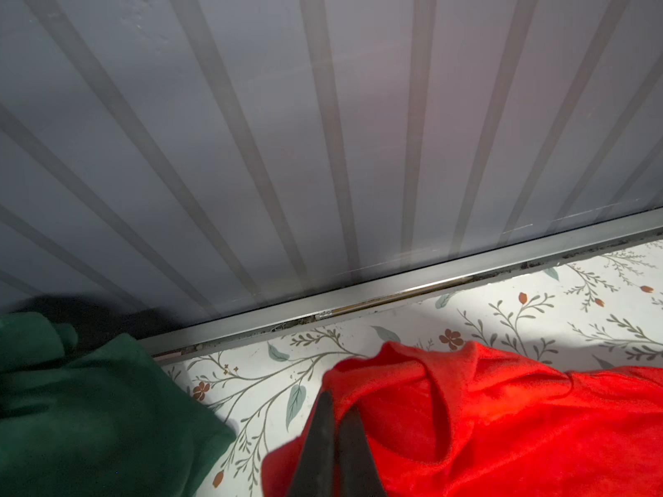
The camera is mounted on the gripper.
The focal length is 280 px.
- depth from camera for the green shirt at pixel (65, 409)
Tell me briefly.
- Estimated at 6.9 in.
- Estimate the depth separation of the spot at (173, 321) relative to the spot at (482, 341). Tell me briefly.
- 3.1 in behind.
- how far away is the spot at (482, 341) from the green shirt at pixel (65, 409)
Tell me briefly.
- About 12.2 in.
